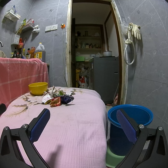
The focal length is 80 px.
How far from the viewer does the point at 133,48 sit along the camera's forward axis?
77.8 centimetres

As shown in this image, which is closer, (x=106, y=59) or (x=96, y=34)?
(x=106, y=59)

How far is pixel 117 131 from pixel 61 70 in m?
0.809

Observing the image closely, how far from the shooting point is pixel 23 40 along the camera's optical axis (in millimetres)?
775

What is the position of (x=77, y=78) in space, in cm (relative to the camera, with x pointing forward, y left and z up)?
(180.6, 14.8, 12.5)

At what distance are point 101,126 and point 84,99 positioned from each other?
164 mm

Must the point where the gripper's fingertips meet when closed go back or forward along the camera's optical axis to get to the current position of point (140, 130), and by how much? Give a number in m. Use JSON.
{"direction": "back", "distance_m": 0.073}

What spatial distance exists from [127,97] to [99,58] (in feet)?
2.385

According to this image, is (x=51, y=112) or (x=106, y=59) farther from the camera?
(x=106, y=59)

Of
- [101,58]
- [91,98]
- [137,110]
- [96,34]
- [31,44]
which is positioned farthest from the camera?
[96,34]

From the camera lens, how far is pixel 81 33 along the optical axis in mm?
1971

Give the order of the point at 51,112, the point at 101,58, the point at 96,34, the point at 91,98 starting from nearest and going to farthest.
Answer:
1. the point at 51,112
2. the point at 91,98
3. the point at 101,58
4. the point at 96,34

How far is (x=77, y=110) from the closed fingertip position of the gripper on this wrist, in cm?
14.4

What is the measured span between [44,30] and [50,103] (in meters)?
1.000

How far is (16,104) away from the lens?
0.246 metres

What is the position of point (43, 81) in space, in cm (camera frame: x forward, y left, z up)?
(68.3, 38.7, 2.8)

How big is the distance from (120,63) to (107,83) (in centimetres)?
42.1

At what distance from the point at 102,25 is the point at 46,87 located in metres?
2.373

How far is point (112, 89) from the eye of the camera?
4.282 ft

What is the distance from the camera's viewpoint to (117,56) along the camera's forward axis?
1386 mm

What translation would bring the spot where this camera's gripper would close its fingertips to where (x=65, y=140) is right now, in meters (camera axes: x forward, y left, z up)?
(0.013, 0.039, -0.086)

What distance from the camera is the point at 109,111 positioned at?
0.416 meters

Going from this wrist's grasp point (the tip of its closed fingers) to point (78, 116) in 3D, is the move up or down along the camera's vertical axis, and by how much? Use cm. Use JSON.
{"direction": "down", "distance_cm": 5.9}

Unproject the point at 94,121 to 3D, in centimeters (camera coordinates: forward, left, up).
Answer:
(21.1, -3.1, -10.9)

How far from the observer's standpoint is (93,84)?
133.4cm

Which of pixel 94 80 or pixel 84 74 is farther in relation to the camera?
pixel 84 74

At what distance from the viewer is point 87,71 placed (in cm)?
180.1
